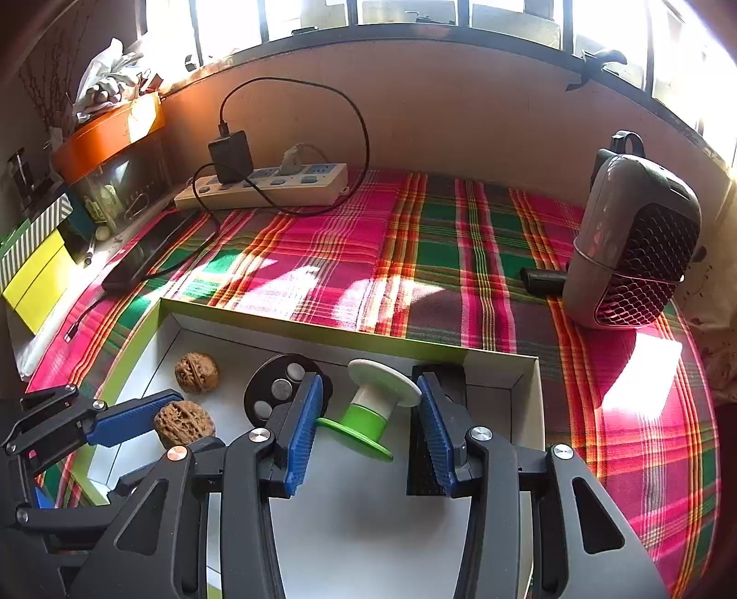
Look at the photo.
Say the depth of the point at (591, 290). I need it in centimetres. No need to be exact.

roughly 14 centimetres

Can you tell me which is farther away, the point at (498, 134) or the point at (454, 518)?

the point at (498, 134)

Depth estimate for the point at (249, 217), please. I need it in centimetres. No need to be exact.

roughly 30 centimetres

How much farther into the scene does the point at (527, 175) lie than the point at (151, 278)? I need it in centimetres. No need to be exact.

roughly 7 centimetres

